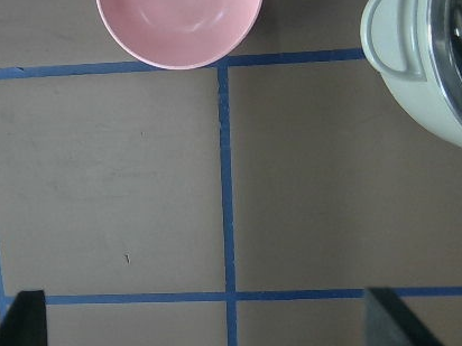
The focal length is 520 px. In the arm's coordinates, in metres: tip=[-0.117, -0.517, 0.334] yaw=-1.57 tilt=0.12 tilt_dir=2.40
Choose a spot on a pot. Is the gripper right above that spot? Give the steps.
Pot: at (439, 27)
Going straight down, the gripper lands at: (203, 109)
Gap right in the image ≈ 0.152 m
Gap up in the image ≈ 0.078 m
Image right, in the arm's axes = (cos(yaw), sin(yaw)) = (cos(-1.57), sin(-1.57)) = (0.001, -1.000)
Image up, in the arm's axes = (-sin(yaw), cos(yaw)) = (1.000, 0.001)
Move = gap right × image right + gap up × image up = 0.152 × (0.001, -1.000) + 0.078 × (1.000, 0.001) = (0.078, -0.152) m
New position = tip + move = (-0.117, -0.517) + (0.078, -0.152) = (-0.039, -0.669) m
Length of the move = √(0.078² + (-0.152)²) = 0.171 m
Lined up (within 0.02 m)? 0.171 ≥ 0.02, so no
